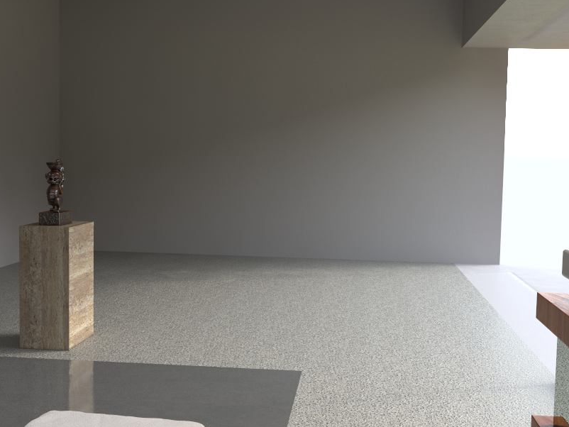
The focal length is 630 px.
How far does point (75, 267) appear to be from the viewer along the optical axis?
3658 mm

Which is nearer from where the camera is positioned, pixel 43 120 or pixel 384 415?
pixel 384 415

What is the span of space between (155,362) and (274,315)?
1.19 meters

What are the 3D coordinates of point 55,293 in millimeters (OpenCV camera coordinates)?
(-1280, 446, 3602)

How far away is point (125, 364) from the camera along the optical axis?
3.40m

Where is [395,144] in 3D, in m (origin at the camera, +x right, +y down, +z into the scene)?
(1.20, -0.75, 6.75)

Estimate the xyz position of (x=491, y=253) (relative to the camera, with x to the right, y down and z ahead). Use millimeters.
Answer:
(2239, 434, 6733)

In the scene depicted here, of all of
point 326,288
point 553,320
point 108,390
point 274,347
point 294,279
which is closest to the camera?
point 553,320

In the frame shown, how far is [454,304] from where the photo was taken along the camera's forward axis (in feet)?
15.9

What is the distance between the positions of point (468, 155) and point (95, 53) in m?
4.26

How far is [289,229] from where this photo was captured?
6.97m

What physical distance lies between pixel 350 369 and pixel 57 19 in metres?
5.52

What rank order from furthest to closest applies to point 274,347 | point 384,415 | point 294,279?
1. point 294,279
2. point 274,347
3. point 384,415

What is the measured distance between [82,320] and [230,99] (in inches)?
146

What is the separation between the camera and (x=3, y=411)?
9.14 ft

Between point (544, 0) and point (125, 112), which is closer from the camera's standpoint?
point (544, 0)

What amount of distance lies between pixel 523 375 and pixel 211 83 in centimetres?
478

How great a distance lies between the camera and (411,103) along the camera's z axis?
6.69 m

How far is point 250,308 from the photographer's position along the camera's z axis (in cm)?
464

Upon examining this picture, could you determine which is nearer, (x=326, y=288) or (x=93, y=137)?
(x=326, y=288)

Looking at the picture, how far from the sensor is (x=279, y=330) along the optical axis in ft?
13.4

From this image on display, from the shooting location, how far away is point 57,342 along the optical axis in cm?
363

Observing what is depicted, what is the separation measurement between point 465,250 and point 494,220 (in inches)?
17.4
